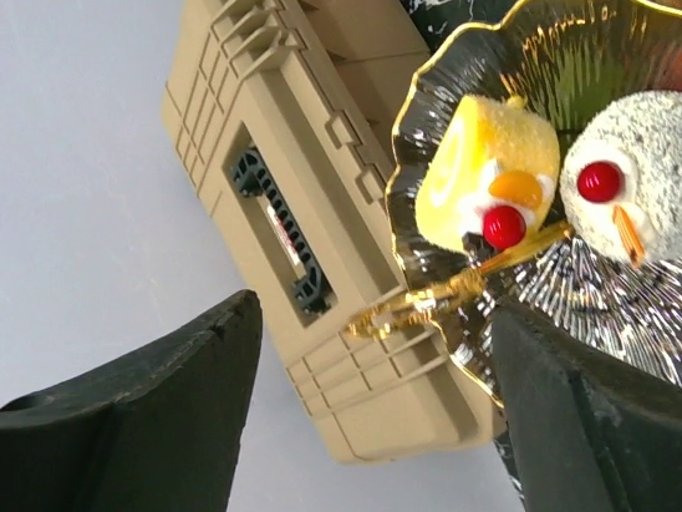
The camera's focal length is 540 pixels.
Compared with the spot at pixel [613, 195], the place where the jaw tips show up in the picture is lower.
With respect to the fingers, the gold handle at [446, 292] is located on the right.
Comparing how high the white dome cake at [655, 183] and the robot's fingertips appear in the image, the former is higher.
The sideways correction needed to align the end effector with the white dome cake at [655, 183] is 8.4 cm right.
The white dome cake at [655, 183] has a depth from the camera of 16.2 cm.
